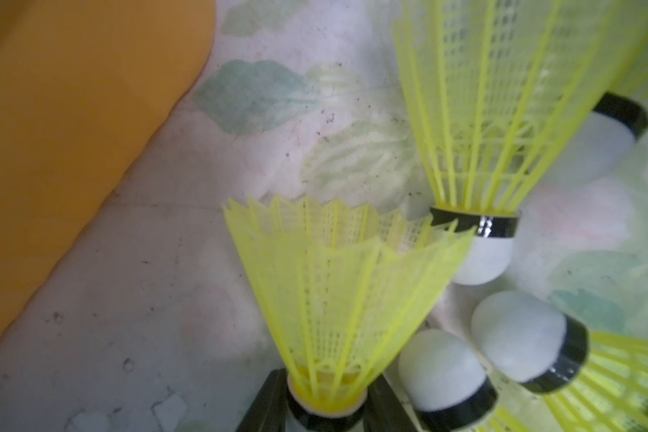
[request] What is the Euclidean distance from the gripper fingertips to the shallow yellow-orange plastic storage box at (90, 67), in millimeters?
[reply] 113 mm.
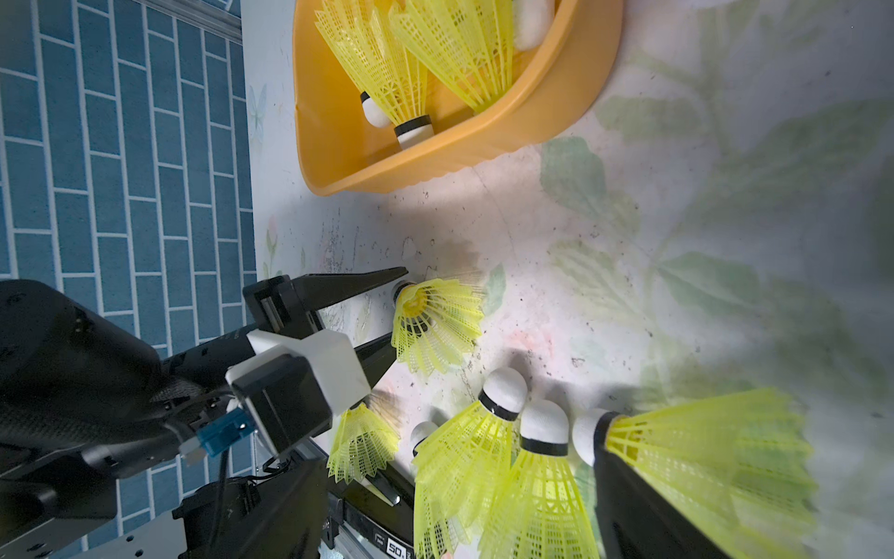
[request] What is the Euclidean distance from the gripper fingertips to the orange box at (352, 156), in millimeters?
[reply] 272 mm.
